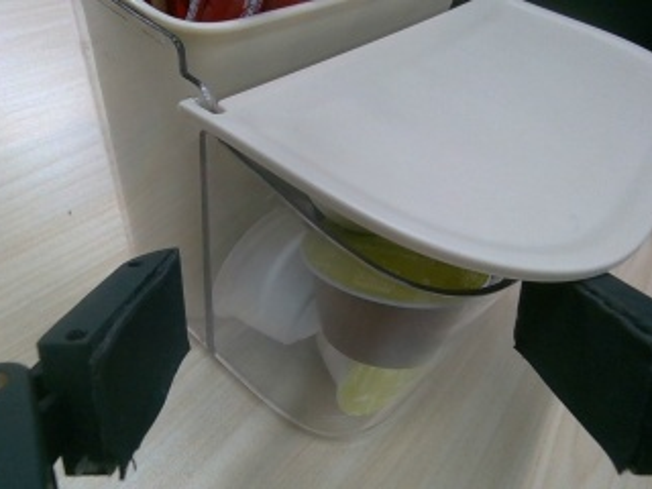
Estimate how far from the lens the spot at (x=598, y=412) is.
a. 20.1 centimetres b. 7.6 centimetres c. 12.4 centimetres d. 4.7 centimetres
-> b
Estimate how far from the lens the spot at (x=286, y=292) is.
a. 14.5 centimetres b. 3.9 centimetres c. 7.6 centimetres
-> a
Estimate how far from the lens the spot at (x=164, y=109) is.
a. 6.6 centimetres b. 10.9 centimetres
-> b
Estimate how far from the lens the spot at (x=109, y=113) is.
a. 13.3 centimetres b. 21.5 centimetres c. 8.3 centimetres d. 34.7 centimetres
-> a
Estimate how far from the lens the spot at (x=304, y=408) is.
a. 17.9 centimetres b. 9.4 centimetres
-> a
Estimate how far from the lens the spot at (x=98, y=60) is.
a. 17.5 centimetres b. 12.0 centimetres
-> b
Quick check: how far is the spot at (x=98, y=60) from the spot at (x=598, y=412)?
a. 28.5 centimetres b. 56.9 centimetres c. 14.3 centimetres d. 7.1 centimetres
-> c
